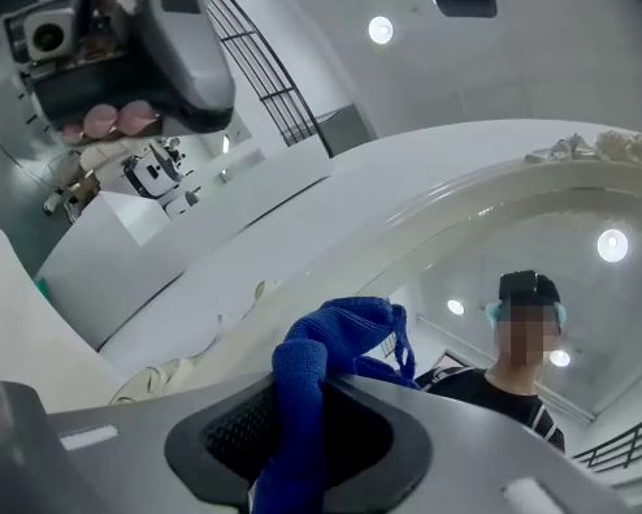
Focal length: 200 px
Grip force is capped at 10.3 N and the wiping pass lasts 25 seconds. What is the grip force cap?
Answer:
10.3 N
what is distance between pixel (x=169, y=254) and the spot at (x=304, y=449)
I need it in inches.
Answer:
44.1 inches
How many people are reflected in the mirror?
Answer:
One person is reflected in the mirror.
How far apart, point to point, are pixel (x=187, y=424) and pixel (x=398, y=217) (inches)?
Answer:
8.5 inches
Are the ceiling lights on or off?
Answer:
The ceiling lights are on.
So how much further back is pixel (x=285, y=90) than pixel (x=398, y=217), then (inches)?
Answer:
116.8 inches
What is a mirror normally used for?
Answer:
A mirror is normally used for seeing your own reflection.
